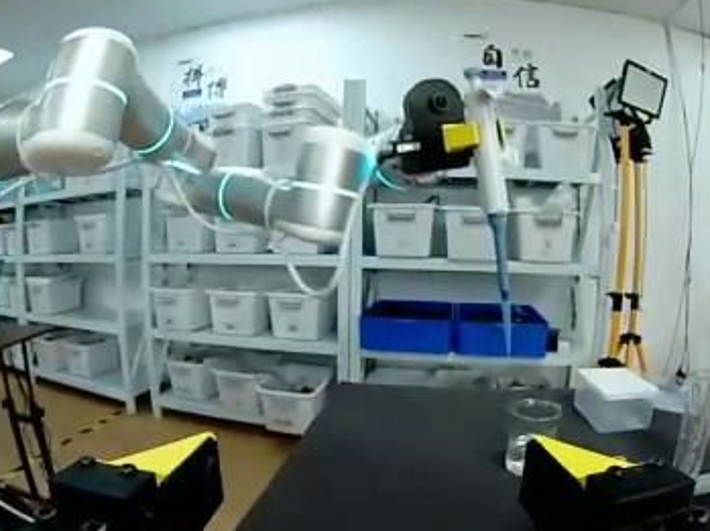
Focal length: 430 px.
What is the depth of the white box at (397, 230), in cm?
187.8
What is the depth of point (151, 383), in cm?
225.8
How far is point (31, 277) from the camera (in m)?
2.380
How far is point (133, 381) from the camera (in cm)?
232.8
